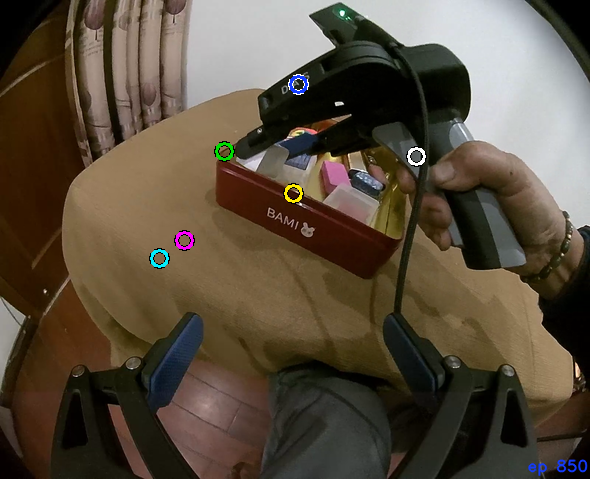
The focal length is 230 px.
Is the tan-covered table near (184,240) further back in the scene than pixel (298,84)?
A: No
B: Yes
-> B
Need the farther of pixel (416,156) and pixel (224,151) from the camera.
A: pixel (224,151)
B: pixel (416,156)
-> A
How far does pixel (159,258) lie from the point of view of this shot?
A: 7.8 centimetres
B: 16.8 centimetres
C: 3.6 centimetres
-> B
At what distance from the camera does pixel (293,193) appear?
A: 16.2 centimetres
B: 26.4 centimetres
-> A
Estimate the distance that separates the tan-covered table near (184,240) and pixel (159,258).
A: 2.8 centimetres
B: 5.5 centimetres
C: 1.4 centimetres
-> A
